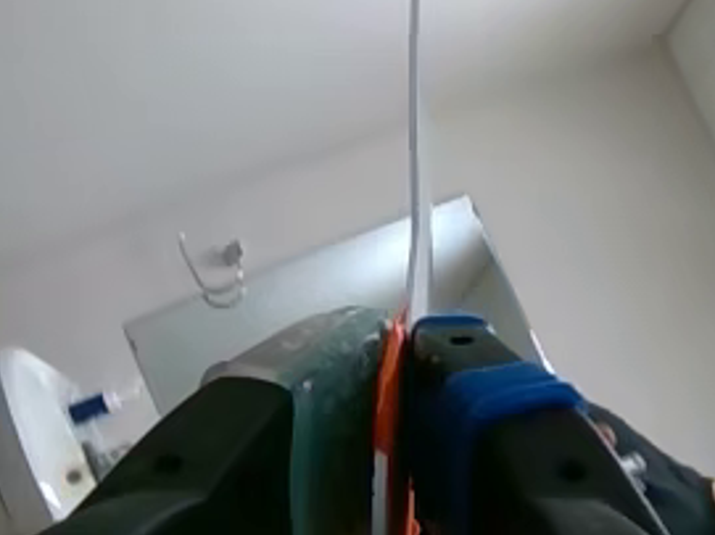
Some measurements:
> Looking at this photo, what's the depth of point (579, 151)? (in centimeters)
252.3
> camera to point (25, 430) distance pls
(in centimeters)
203.7
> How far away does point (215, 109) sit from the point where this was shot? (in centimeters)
207.4
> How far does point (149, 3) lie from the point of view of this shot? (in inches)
65.7
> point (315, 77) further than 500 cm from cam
No.
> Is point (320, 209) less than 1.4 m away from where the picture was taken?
No.
